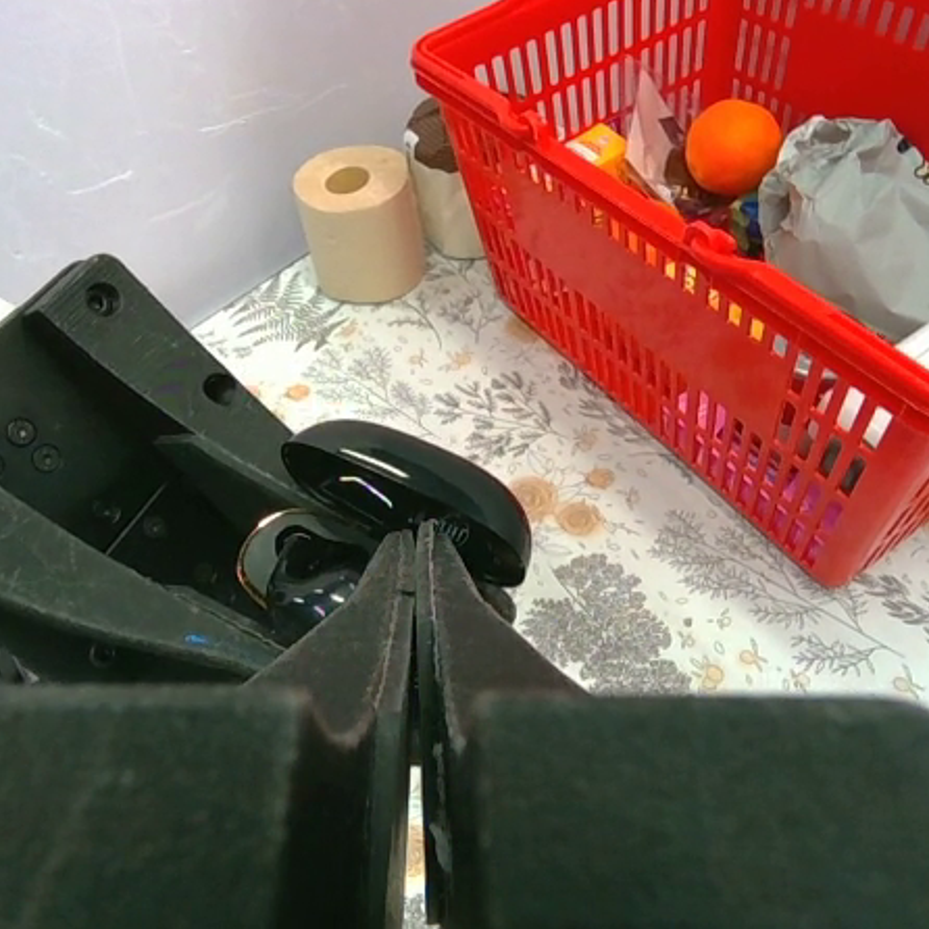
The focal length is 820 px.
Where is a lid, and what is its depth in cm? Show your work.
Location: (375, 475)
Opposite edges: (292, 437), (530, 546)
Size in the image = sqrt((530 - 292)^2 + (546 - 437)^2) = 262 px
Actual size ≈ 4.9 cm
Depth = focal length * actual size / size in the image = 820 * 4.9 / 262 = 15.3 cm
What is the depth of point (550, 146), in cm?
48.2
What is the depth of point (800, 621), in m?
0.524
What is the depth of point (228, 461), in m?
0.177
